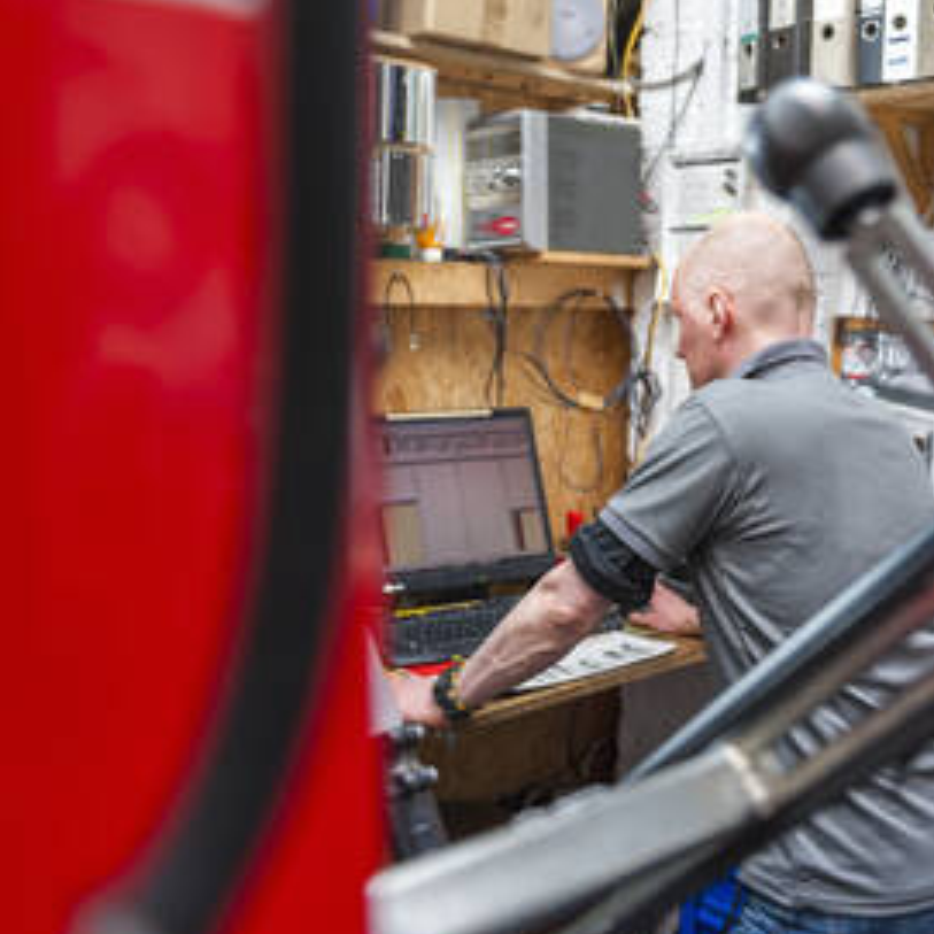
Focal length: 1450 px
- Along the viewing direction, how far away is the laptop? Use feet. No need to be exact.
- 8 feet.
